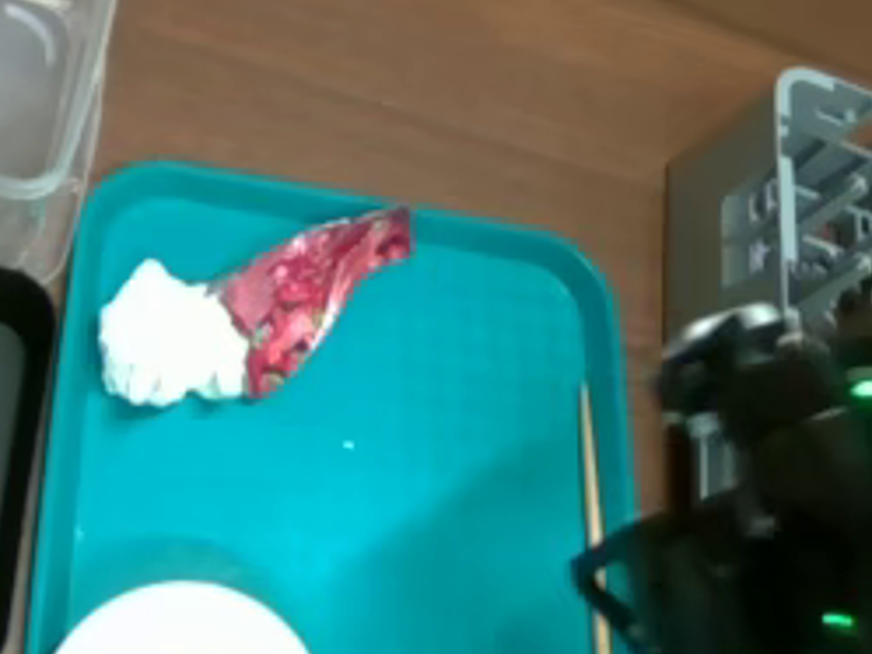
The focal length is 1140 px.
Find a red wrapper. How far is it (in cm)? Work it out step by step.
Position in the image: (285, 295)
Edges: (274, 249), (338, 313)
Span in the image = √((338 - 274)² + (313 - 249)²) = 91 px
Actual span ≈ 4.5 cm
Depth = focal length × actual span / span in the image = 1140 × 4.5 / 91 = 56.4 cm
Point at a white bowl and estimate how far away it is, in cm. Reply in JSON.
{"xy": [176, 624], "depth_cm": 49.0}
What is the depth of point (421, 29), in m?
0.698
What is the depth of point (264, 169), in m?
0.622
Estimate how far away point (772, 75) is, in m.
0.799
